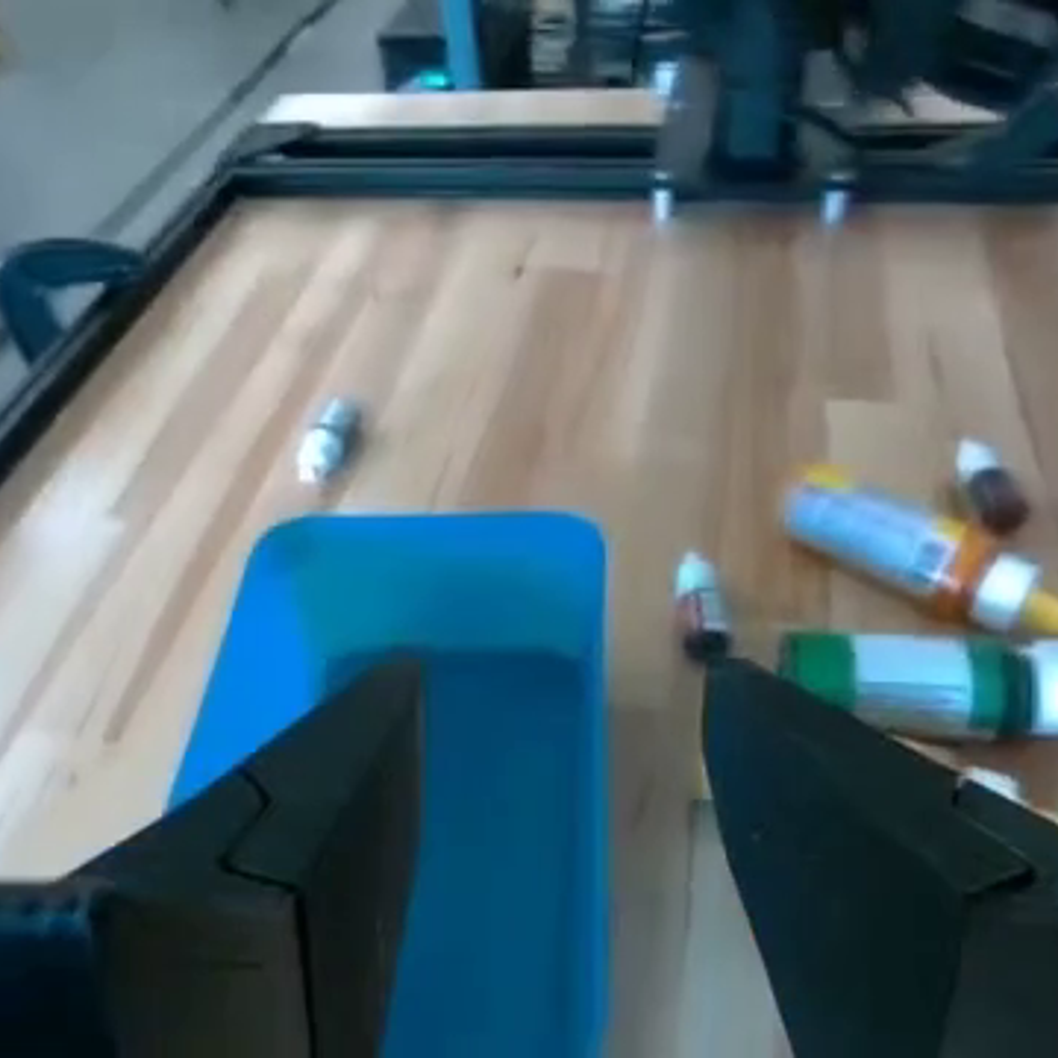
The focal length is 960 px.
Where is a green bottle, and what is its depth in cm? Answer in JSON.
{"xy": [950, 689], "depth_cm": 31.3}
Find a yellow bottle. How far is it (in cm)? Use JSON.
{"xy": [912, 548], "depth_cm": 36.3}
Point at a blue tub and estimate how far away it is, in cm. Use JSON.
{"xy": [468, 589], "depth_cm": 36.1}
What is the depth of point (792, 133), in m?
0.583
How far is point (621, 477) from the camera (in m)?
0.445
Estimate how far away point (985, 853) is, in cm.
6.3
